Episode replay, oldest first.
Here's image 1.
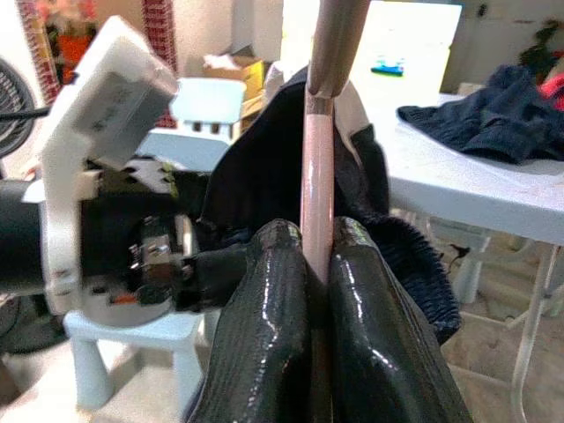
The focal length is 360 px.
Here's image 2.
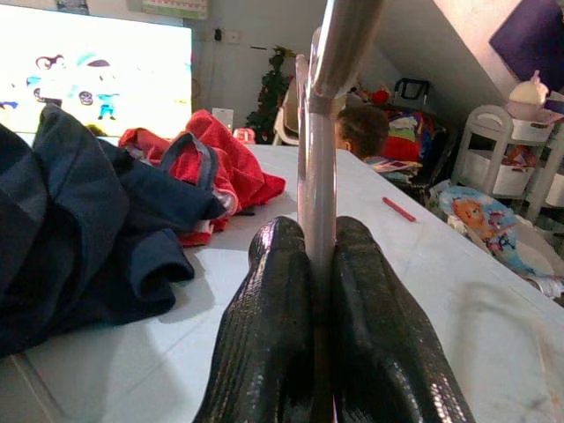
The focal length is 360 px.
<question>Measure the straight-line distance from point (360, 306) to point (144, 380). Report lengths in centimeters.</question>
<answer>Around 18.9 centimeters, point to point.</answer>
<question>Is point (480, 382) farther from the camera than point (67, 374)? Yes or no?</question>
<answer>yes</answer>
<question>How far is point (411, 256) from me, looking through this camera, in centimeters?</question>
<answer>Looks like 38.3 centimeters.</answer>
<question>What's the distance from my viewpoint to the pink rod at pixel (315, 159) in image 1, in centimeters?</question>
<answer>I'd estimate 9.1 centimeters.</answer>
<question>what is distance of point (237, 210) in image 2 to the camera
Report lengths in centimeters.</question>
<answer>Close to 39.3 centimeters.</answer>
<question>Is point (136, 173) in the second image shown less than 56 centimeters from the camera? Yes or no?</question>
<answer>yes</answer>
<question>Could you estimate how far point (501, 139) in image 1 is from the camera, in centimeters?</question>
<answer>It's 50.5 centimeters away.</answer>
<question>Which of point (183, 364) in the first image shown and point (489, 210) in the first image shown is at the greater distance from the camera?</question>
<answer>That's point (183, 364) in the first image shown.</answer>
